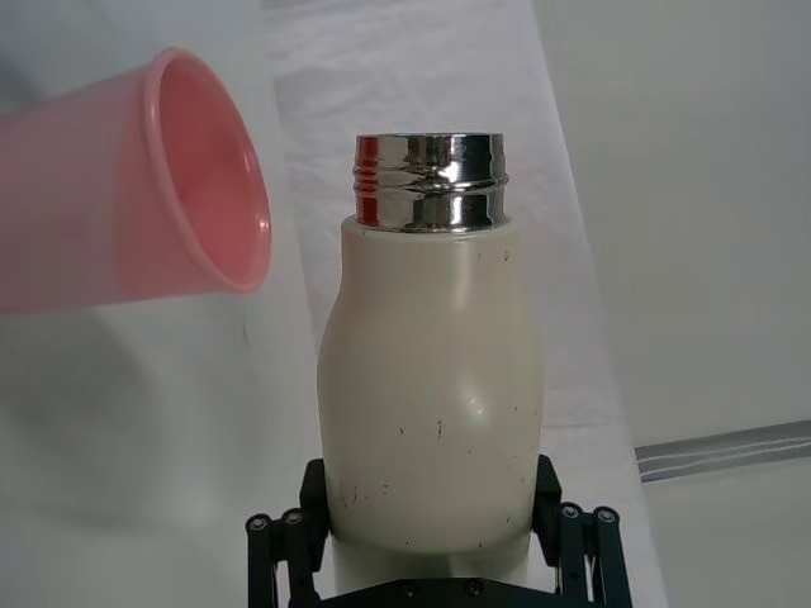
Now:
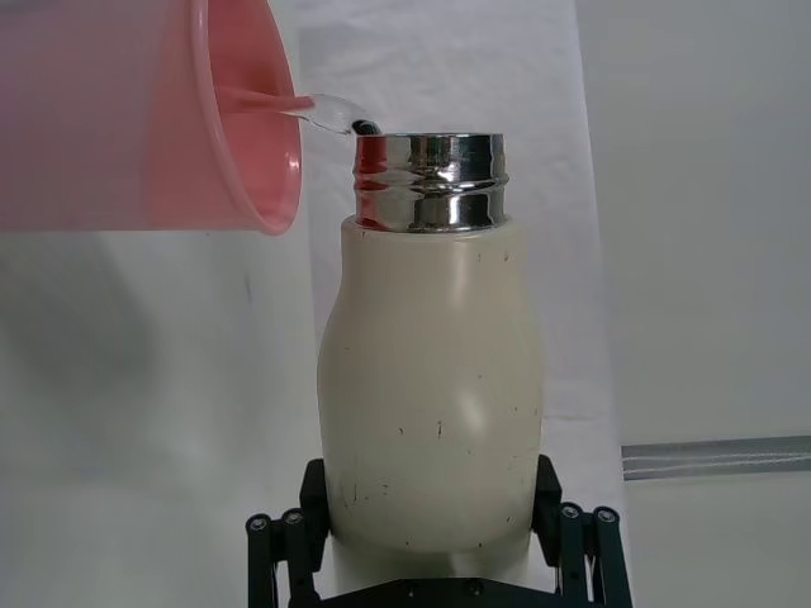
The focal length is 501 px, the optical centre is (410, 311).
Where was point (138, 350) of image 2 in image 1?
[140, 409]
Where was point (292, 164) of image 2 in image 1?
[261, 224]
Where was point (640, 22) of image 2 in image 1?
[605, 30]
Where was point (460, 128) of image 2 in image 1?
hidden
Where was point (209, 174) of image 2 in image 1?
[176, 252]
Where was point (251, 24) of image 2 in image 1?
[208, 106]
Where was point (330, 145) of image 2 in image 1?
[315, 183]
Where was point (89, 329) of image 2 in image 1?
[90, 396]
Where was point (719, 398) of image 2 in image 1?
[730, 388]
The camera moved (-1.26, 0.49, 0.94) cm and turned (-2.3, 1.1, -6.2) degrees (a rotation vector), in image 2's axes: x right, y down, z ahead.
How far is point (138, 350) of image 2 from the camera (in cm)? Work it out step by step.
Same point in image 1: (140, 409)
Lens distortion: small
Without the rotation = (140, 409) rotated by (2.3, -1.1, 6.2) degrees = (121, 359)
Parallax in x = 121 - 138 = -17 px
Pixels from centre = 121 - 410 = -289 px
Depth = (focal length · move right - pixels from centre · move ahead) / parallax = (501 · (-1.26) - (-289) · 0.94) / (-17) = (-631.26 - (-271.66)) / (-17) = -359.6 / (-17) = 21.2 cm
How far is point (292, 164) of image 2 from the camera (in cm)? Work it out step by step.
Same point in image 1: (261, 224)
Lens distortion: small
Without the rotation = (261, 224) rotated by (2.3, -1.1, 6.2) degrees = (261, 186)
Parallax in x = 261 - 292 = -31 px
Pixels from centre = 261 - 410 = -149 px
Depth = (focal length · move right - pixels from centre · move ahead) / parallax = (501 · (-1.26) - (-149) · 0.94) / (-31) = (-631.26 - (-140.06)) / (-31) = -491.2 / (-31) = 15.8 cm
